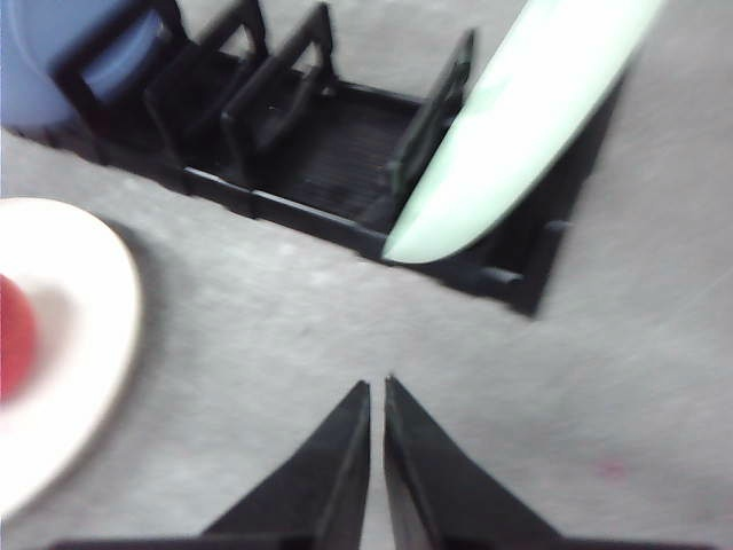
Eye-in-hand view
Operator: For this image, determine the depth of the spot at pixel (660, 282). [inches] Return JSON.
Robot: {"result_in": 10.6}
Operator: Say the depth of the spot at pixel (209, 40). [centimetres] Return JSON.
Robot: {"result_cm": 30.1}
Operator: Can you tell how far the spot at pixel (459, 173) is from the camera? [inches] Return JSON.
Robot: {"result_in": 6.2}
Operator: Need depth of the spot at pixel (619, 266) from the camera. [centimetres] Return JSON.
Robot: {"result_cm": 27.6}
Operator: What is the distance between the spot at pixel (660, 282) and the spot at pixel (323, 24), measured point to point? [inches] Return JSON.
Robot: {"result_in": 9.3}
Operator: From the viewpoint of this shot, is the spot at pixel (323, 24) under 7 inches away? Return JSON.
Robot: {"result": false}
